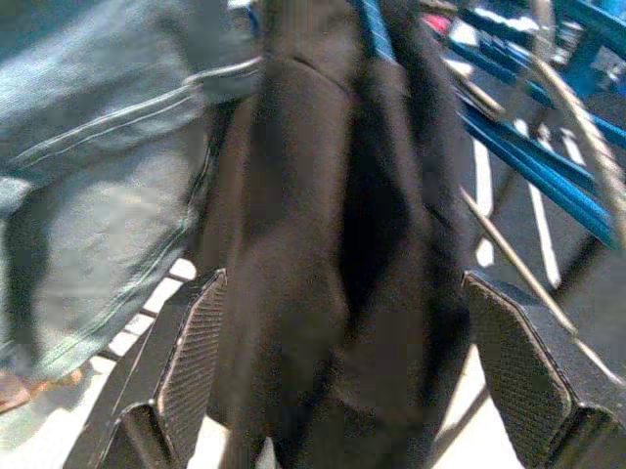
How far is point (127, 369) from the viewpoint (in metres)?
0.076

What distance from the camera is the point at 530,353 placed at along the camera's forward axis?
79 mm

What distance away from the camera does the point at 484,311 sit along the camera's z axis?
0.328 feet

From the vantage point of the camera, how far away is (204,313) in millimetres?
92

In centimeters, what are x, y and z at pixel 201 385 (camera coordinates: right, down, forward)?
(-2.4, 3.4, 8.5)

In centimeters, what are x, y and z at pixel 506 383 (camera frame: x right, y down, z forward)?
(4.2, 3.5, 8.8)

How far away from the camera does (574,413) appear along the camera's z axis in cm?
6.6

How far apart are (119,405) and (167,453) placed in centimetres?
1.2

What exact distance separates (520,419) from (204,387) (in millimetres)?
66

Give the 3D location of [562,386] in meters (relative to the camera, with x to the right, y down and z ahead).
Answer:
(0.043, 0.028, 0.070)

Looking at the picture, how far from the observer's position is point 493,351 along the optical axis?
9.5 cm

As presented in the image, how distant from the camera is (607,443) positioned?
0.067 metres

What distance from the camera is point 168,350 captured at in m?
0.076

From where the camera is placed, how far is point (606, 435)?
67 millimetres
